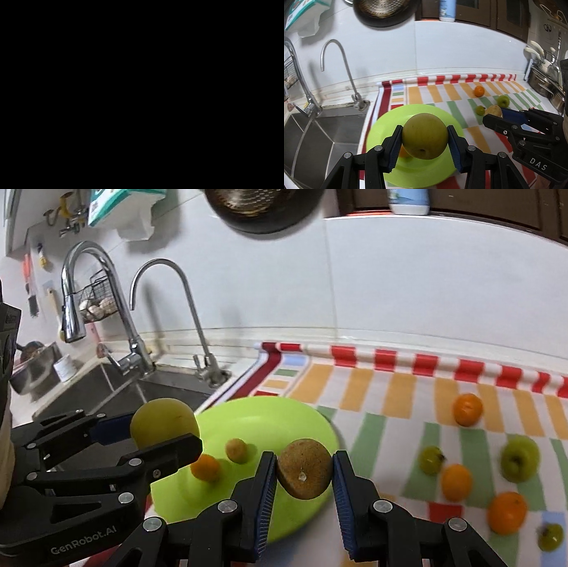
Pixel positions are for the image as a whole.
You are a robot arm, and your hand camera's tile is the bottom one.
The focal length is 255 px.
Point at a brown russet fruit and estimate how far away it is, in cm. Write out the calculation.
Pixel: (305, 468)
Edge pixels: (304, 438), (304, 500)
Apparent size = 500 − 438 = 62 px
Actual size ≈ 2.8 cm
Distance from the camera = focal length × actual size / apparent size = 255 × 2.8 / 62 = 11.5 cm
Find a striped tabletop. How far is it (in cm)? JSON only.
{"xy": [383, 395], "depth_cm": 35.2}
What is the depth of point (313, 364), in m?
0.453
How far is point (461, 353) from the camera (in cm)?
34.1
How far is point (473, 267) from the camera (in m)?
0.269
